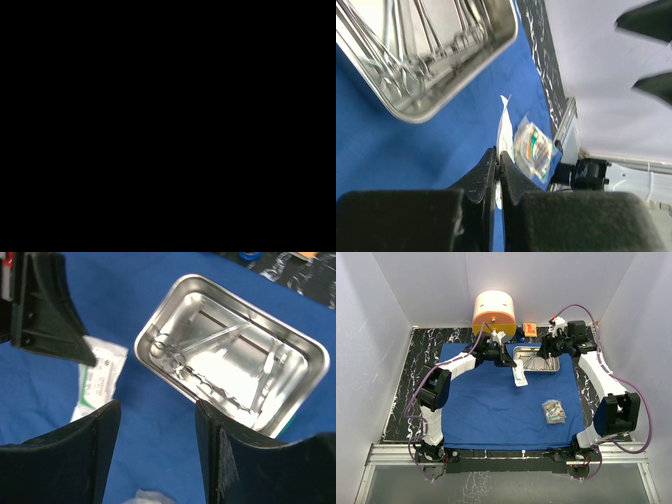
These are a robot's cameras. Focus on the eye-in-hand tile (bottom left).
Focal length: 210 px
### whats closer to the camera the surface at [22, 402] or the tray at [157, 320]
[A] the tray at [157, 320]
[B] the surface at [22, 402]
A

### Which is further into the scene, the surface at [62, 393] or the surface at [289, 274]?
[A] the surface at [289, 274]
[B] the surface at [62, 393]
B

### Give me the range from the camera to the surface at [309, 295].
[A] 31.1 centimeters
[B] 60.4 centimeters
A

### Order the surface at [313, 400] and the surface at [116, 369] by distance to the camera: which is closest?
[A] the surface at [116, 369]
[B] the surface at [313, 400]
A

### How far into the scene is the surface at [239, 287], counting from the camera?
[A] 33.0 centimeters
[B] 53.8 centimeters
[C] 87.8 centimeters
A

